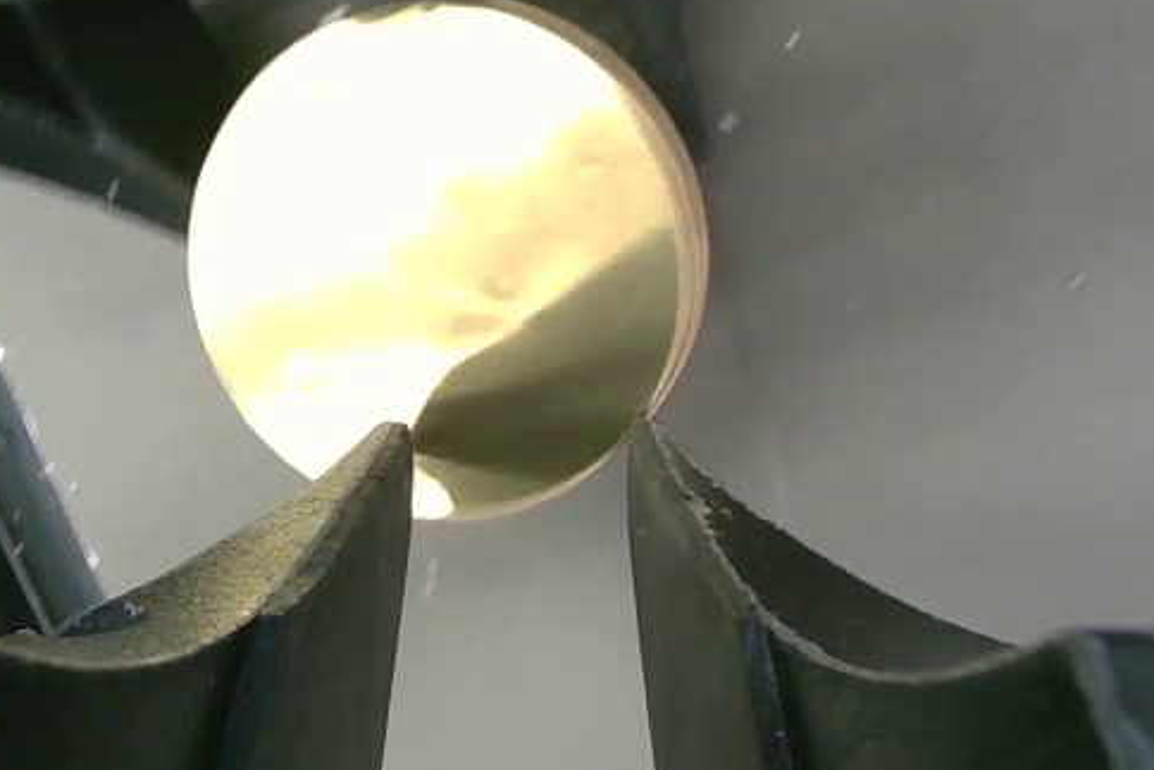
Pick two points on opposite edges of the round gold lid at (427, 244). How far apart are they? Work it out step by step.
True size ≈ 8.1 cm
Endpoints: (208, 162), (690, 343)
Size in the image = √((690 - 208)² + (343 - 162)²) = 515 px
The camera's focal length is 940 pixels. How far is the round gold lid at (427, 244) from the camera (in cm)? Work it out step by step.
Depth = focal length · true size / size in the image = 940 · 8.1 / 515 = 14.8 cm
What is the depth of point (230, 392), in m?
0.16
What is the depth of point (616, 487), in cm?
22.3
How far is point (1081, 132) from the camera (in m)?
0.19
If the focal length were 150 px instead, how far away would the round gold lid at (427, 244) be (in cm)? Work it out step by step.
Depth = focal length · true size / size in the image = 150 · 8.1 / 515 = 2.4 cm
